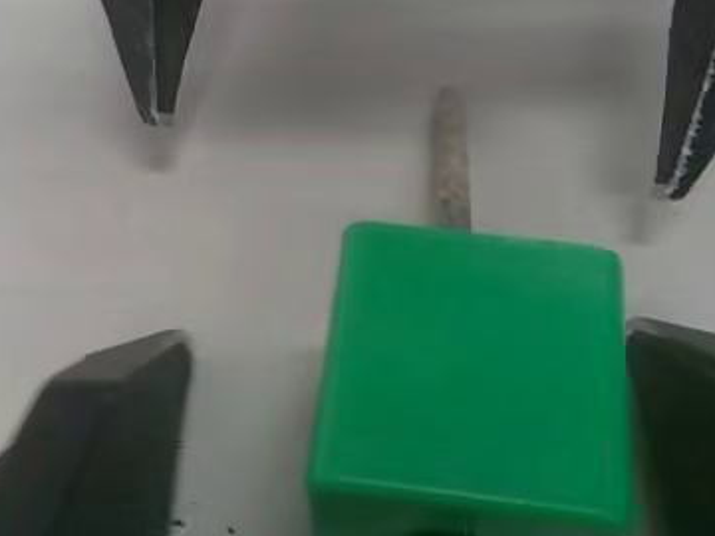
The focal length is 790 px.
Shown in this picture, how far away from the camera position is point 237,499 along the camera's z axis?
0.092 metres

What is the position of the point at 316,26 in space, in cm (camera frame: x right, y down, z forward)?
(-0.7, -4.3, 14.0)

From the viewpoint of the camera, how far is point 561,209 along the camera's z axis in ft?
0.389

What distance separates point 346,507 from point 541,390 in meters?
0.021

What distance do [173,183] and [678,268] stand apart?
7.6cm

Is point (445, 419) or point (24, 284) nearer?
point (445, 419)

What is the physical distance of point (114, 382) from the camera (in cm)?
7.5

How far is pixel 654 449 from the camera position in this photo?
85mm

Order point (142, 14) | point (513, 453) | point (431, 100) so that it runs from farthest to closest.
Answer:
point (431, 100)
point (142, 14)
point (513, 453)

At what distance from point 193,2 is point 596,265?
0.072 meters

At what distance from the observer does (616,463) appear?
70 mm

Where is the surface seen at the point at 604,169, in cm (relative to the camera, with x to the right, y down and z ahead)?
(3.8, -1.5, 12.3)

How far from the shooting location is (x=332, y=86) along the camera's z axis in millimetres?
132

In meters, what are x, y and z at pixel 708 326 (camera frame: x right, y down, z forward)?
(0.048, 0.008, 0.108)

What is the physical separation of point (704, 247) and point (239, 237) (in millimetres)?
68

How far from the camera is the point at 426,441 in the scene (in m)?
0.070

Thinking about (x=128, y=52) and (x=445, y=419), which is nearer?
(x=445, y=419)

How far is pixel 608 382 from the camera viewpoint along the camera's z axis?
7.4cm

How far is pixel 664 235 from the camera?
11.6cm

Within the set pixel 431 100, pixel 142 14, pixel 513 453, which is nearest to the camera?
pixel 513 453

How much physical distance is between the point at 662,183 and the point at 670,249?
0.56 inches

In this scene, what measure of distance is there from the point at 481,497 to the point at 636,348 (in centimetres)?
3.4
